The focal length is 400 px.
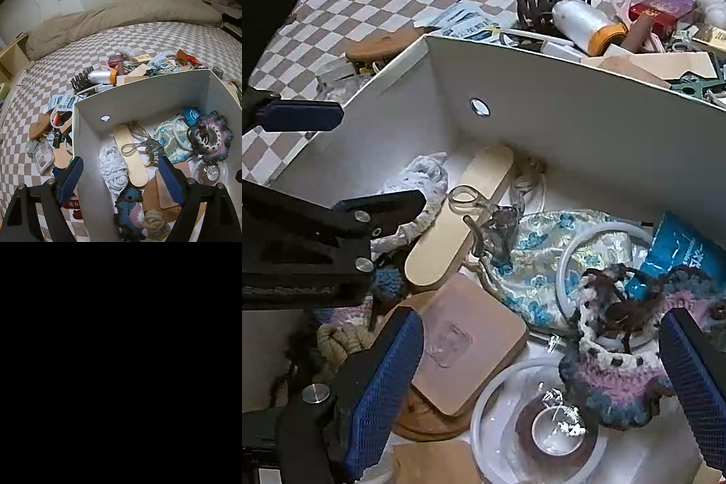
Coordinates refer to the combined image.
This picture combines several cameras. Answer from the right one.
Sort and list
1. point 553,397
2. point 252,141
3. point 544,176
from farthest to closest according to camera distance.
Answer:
point 252,141
point 544,176
point 553,397

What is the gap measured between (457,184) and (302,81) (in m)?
0.36

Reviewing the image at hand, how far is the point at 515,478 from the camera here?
20.5 cm

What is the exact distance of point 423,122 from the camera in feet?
0.92

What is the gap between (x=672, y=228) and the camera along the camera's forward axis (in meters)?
0.23

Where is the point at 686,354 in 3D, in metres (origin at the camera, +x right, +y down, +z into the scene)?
(0.055, 0.033, 0.097)

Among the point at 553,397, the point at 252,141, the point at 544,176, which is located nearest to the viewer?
the point at 553,397

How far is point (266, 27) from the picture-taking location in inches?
3.13

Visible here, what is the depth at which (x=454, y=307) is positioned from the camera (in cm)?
24.0

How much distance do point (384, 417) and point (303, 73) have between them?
54.7 centimetres

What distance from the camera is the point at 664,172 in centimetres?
21.9

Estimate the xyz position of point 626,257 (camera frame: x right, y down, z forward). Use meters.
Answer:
(0.087, 0.010, 0.233)

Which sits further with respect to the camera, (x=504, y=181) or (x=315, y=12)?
(x=315, y=12)

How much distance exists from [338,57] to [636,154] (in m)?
0.44

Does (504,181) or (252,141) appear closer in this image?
(504,181)

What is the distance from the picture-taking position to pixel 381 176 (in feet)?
0.87

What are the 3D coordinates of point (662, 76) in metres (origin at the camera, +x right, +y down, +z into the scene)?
(0.151, -0.143, 0.296)

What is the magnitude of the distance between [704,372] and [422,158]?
9.25 inches

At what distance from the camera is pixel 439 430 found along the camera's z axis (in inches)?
8.78

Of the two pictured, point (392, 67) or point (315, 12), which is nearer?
point (392, 67)

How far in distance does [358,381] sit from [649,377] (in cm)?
13.9

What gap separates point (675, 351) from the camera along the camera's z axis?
0.345 ft

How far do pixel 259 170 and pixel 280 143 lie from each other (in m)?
0.04
